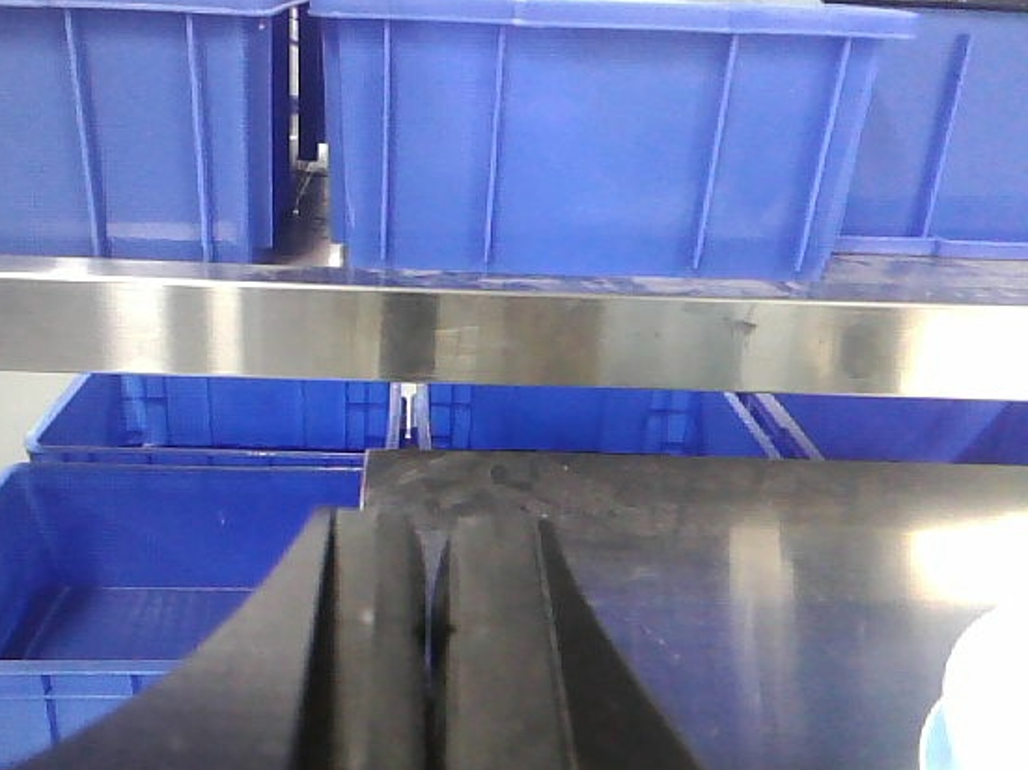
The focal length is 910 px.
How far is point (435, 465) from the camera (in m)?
0.551
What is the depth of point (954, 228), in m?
0.681
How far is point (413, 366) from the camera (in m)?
0.541
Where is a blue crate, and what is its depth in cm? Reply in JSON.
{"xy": [519, 131], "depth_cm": 55.2}
